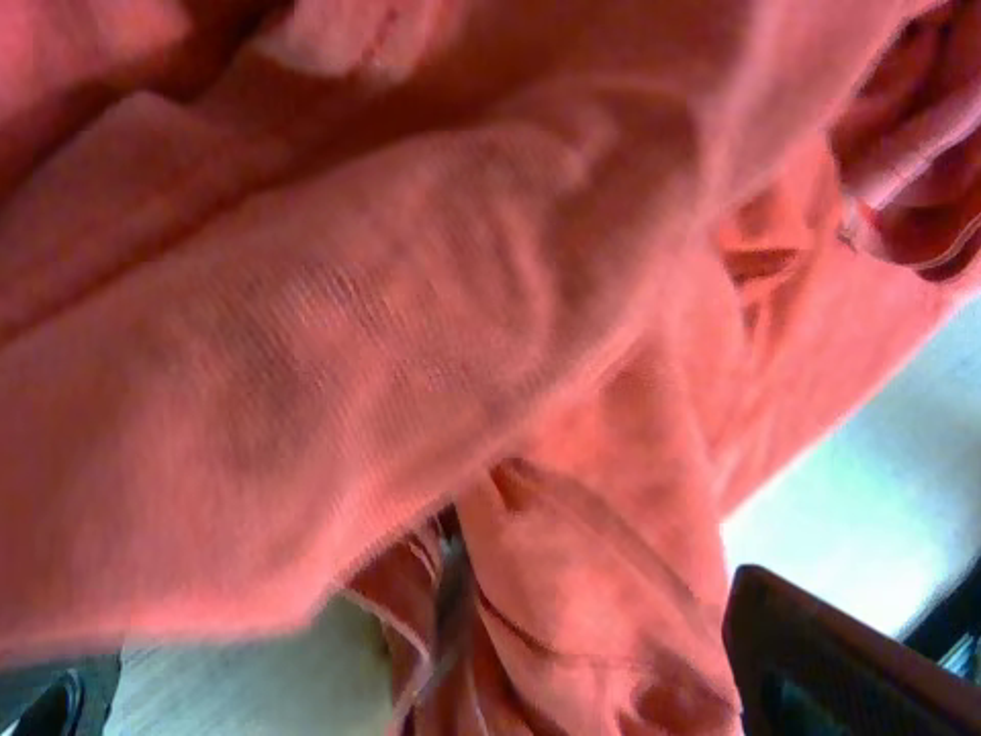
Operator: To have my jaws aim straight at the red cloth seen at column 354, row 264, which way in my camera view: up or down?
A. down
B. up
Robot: B.
